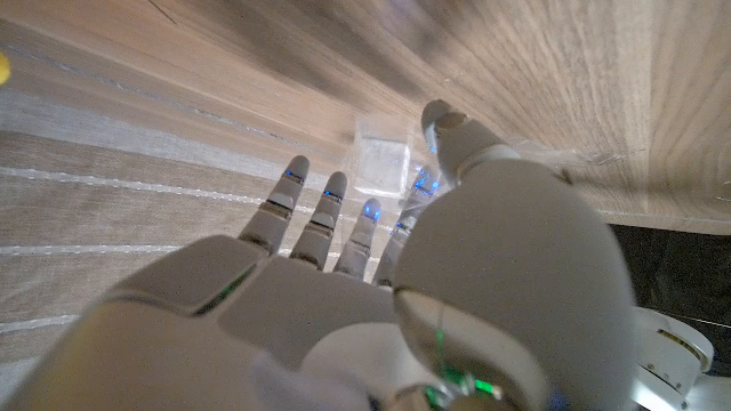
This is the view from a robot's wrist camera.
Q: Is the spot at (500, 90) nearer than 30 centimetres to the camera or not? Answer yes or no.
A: yes
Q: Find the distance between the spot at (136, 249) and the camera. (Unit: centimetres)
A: about 45.1 centimetres
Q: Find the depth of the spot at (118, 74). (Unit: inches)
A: about 9.1 inches
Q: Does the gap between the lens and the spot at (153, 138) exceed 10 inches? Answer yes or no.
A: yes
